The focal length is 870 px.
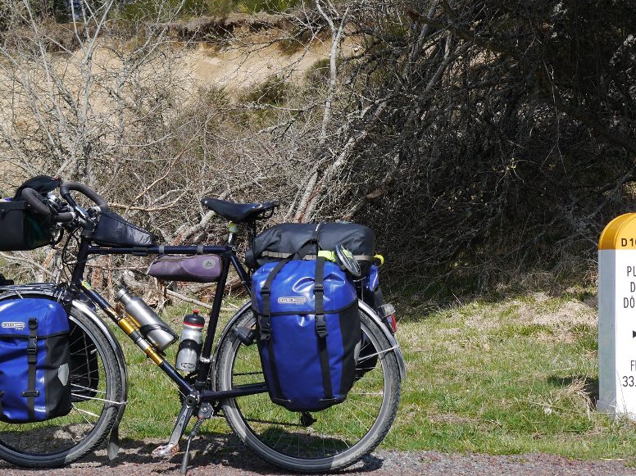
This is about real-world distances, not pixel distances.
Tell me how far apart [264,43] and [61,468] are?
9746mm

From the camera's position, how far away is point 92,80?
444 inches

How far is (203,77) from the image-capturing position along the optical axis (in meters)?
17.4

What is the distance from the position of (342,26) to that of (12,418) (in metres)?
7.59

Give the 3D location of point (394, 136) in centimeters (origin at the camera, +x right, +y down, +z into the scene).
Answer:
(91, -120, 1027)

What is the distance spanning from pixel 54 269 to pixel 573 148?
245 inches

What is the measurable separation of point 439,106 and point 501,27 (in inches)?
44.6

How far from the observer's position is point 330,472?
431 cm

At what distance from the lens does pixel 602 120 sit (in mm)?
9860

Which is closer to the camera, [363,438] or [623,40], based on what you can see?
[363,438]

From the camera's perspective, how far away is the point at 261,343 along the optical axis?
4195mm

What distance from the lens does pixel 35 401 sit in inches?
172

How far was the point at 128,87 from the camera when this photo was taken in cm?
1205

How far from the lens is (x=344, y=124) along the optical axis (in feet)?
34.2

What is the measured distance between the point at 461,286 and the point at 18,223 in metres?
6.27

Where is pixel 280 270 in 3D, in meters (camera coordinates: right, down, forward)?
(-0.18, 0.16, 4.17)

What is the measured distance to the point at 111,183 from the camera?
10922mm

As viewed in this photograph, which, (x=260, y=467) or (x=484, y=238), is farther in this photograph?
(x=484, y=238)

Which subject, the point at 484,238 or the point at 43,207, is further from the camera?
the point at 484,238

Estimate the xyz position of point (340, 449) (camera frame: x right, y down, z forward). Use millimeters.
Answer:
(119, 1109, 4623)

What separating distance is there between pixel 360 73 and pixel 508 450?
7.02m
